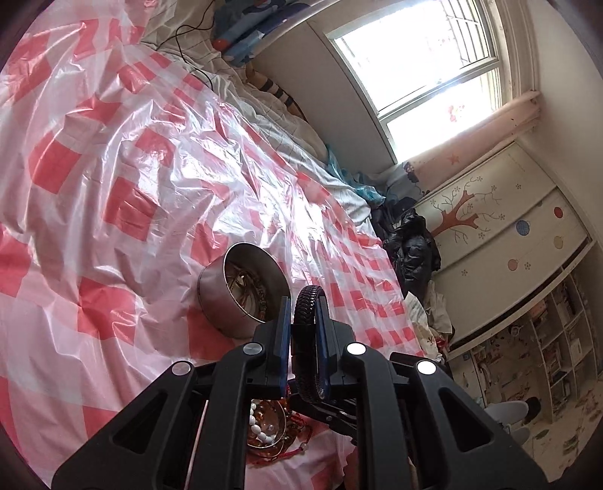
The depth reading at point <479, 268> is 136 centimeters.
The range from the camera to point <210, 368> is 7 centimeters.
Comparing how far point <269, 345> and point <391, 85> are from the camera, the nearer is point <269, 345>.
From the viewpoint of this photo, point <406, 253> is 108 centimeters away.
